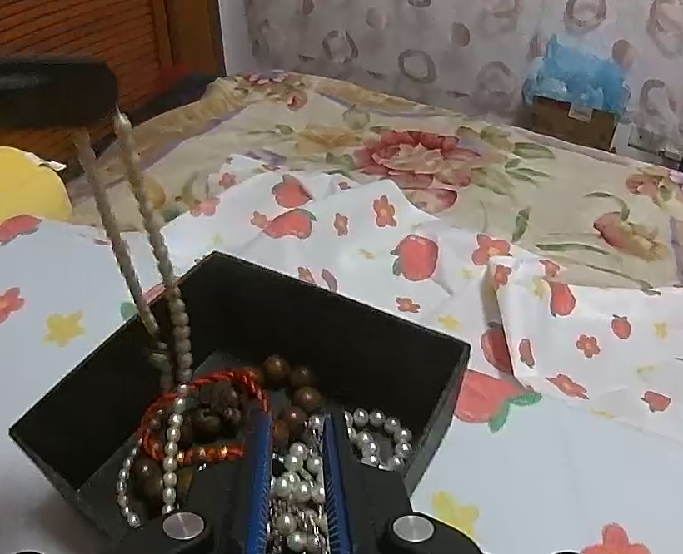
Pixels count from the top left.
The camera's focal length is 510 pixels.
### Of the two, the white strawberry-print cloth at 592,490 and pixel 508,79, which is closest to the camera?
The white strawberry-print cloth at 592,490.

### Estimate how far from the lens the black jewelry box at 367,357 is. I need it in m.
0.215 m.

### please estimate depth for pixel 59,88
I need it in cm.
10.5 cm.

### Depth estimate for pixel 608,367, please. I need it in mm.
577 mm.

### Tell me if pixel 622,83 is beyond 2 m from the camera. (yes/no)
No.

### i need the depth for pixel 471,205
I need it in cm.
92.2 cm.

